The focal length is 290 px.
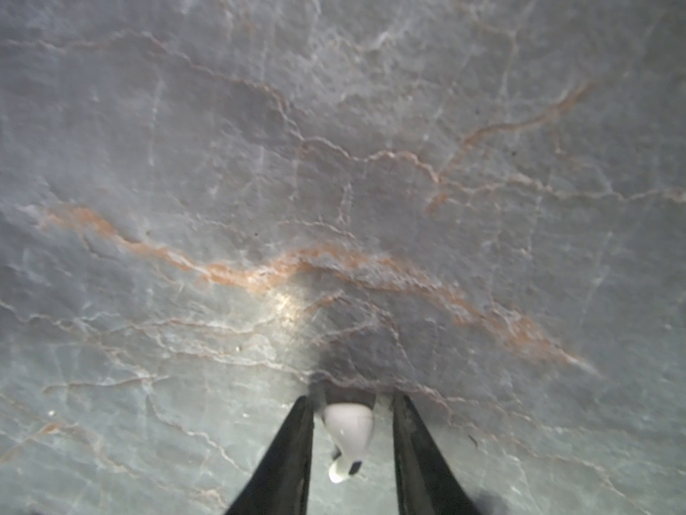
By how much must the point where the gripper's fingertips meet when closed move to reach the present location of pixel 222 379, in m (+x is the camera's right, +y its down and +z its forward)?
(-0.045, -0.009, 0.006)

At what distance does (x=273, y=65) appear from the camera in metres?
0.072

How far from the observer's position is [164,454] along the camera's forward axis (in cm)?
11.6

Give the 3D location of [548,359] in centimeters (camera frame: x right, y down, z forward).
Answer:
(6.1, 2.8, 8.5)

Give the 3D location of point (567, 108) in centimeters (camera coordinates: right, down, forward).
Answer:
(5.3, -3.3, 6.7)

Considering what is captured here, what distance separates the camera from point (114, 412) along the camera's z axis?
11.3cm

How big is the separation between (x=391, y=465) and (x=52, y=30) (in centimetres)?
15.8

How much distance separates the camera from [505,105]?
6.8 centimetres

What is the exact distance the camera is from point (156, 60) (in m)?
0.075

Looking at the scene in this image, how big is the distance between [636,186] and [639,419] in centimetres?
6.7

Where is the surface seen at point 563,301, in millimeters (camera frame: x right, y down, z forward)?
(62, 11, 80)

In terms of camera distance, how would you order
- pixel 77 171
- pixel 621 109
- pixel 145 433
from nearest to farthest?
1. pixel 621 109
2. pixel 77 171
3. pixel 145 433

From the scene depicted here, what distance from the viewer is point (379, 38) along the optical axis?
0.221 feet

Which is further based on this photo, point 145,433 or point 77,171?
point 145,433

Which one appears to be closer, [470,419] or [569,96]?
[569,96]

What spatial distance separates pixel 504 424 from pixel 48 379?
0.539 feet

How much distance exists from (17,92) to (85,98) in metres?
0.021

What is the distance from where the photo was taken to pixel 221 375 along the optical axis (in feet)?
0.333

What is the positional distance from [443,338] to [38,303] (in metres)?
0.137

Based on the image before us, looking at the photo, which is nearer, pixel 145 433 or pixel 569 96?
pixel 569 96

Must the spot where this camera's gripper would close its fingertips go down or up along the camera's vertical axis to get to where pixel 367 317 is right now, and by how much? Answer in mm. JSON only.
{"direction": "up", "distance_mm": 31}

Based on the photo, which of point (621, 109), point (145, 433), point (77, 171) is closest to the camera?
point (621, 109)

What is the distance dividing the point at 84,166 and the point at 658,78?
0.150 m

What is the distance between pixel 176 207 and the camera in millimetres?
86

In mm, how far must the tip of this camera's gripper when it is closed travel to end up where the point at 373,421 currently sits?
8

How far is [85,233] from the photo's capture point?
0.303 feet

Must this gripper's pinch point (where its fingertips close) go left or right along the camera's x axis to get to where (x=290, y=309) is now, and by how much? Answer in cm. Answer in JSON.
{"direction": "left", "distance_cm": 1.9}
